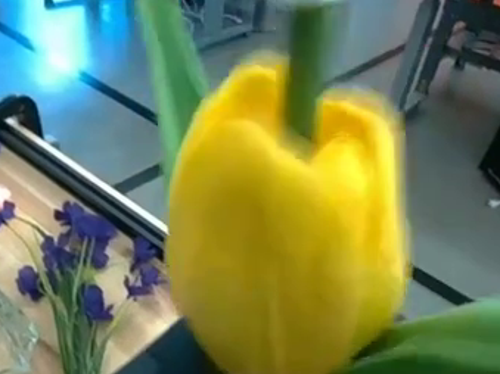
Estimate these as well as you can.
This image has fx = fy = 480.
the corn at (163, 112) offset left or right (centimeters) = not in frame
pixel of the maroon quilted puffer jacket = not found
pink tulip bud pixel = no pink tulip bud in this image
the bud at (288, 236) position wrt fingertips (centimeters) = left: 0.5, up: 3.3, back: 3.7
